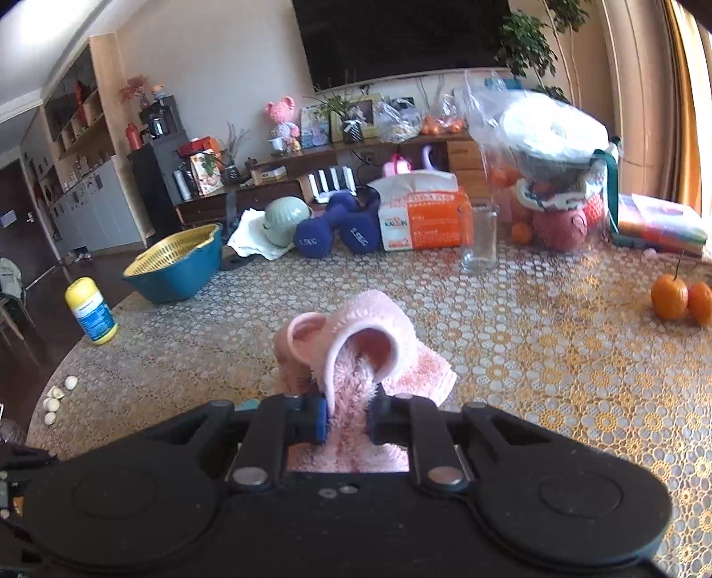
- how far is it the spot at pixel (132,210) to the pink towel located at (356,351)
- That's roughly 3.28 m.
- Please compare the spot at pixel (131,221) and the pink towel located at (356,351) and say which is nearer to the camera.
- The pink towel located at (356,351), by the look of it.
- The spot at pixel (104,161) farther than the spot at pixel (187,63) by?
- 0.52 m farther.
- Tell me how far into the scene the spot at pixel (356,235) sits, measured from the camera.
- Roughly 0.48 m from the viewpoint.
- Tell me how far into the scene the spot at pixel (132,210) sits, measured from the camera.
- The depth is 2.54 m.
